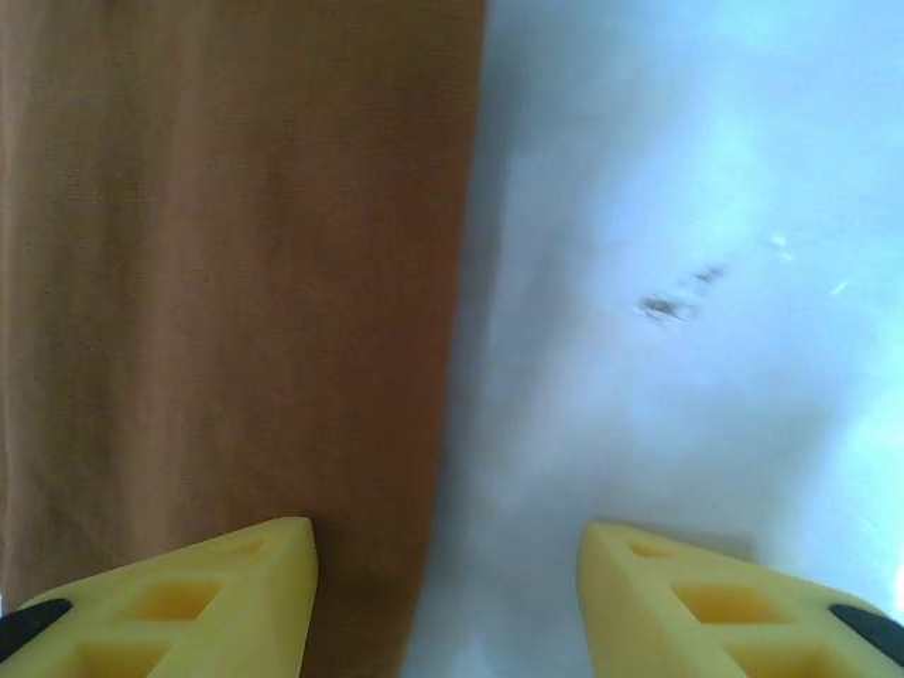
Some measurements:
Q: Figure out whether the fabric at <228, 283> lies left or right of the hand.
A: Left.
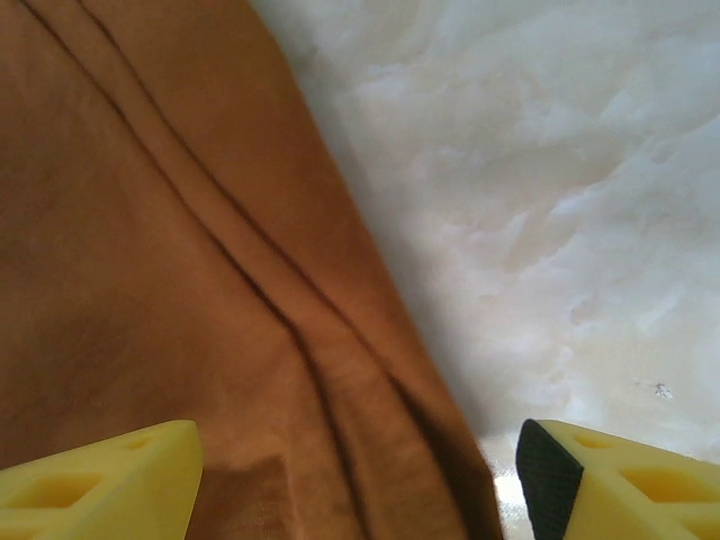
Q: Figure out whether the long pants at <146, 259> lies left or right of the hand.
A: Left.
